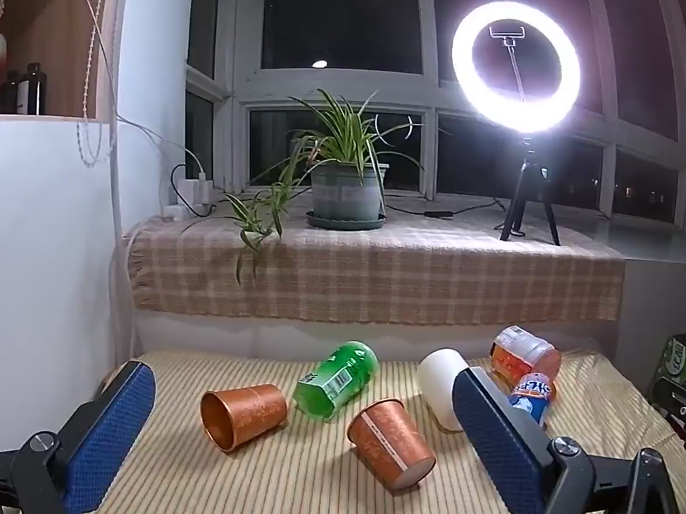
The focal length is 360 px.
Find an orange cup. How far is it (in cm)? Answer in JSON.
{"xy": [235, 416], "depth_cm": 35.2}
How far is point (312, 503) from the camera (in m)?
0.299
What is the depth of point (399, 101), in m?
1.143
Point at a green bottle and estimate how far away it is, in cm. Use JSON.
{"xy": [320, 392], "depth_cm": 41.1}
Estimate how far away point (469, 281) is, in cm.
53.0
